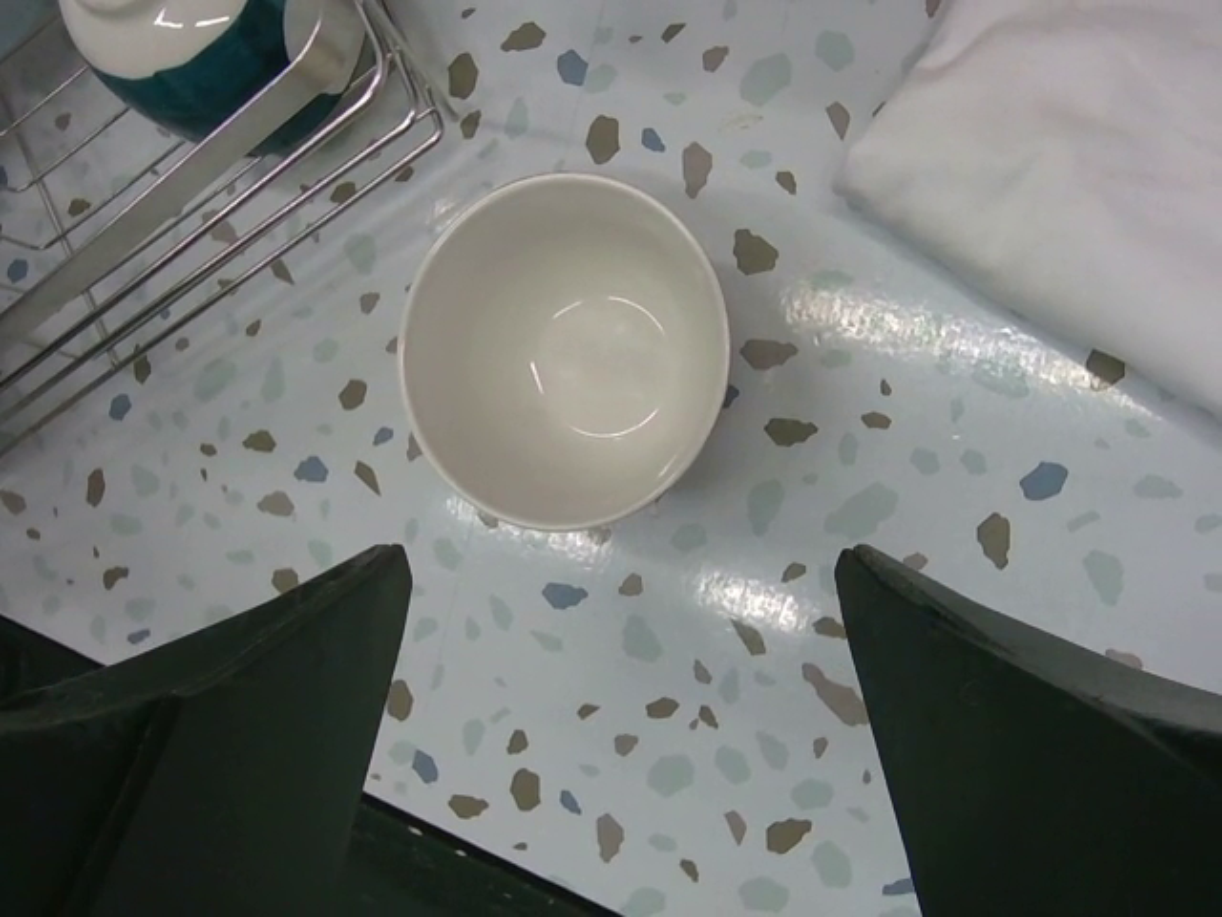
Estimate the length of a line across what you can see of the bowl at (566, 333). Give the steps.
Actual size ≈ 11.5 cm
Edges: (564, 174), (564, 530)
Size in pixels = 530 - 174 = 356 px
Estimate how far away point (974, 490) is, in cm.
26.8
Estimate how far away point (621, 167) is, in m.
0.299
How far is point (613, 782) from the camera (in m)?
0.313
